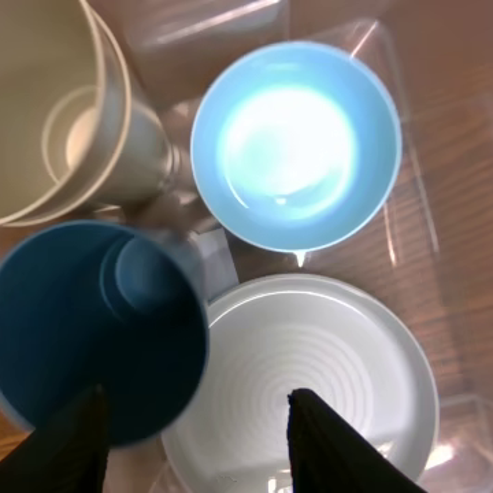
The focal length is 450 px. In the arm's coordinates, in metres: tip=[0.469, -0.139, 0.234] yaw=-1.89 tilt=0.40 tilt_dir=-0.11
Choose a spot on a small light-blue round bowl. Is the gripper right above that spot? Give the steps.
Small light-blue round bowl: at (296, 136)
Where the gripper would land: (227, 274)
Gap right in the image ≈ 0.044 m
Gap up in the image ≈ 0.094 m
Image right, in the arm's axes = (cos(yaw), sin(yaw)) = (cos(-1.89), sin(-1.89)) = (-0.314, -0.949)
Image up, in the arm's axes = (-sin(yaw), cos(yaw)) = (0.949, -0.314)
Move = gap right * image right + gap up * image up = 0.044 * (-0.314, -0.949) + 0.094 * (0.949, -0.314) = (0.075, -0.071) m
Target = tip + move = (0.469, -0.139) + (0.075, -0.071) = (0.544, -0.210) m
Length of the move = sqrt(0.075^2 + (-0.071)^2) = 0.103 m
Lined up (within 0.02 m)? 0.103 >= 0.02, so no
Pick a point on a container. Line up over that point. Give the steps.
Container: at (484, 258)
Where the gripper would land: (227, 274)
Gap right in the image ≈ 0.184 m
Gap up in the image ≈ 0.016 m
Image right, in the arm's axes = (cos(yaw), sin(yaw)) = (cos(-1.89), sin(-1.89)) = (-0.314, -0.949)
Image up, in the arm's axes = (-sin(yaw), cos(yaw)) = (0.949, -0.314)
Move = gap right * image right + gap up * image up = 0.184 * (-0.314, -0.949) + 0.016 * (0.949, -0.314) = (-0.043, -0.180) m
Target = tip + move = (0.469, -0.139) + (-0.043, -0.180) = (0.426, -0.319) m
Length of the move = sqrt((-0.043)^2 + (-0.180)^2) = 0.185 m
Lined up already (within 0.02 m)? 0.185 >= 0.02, so no
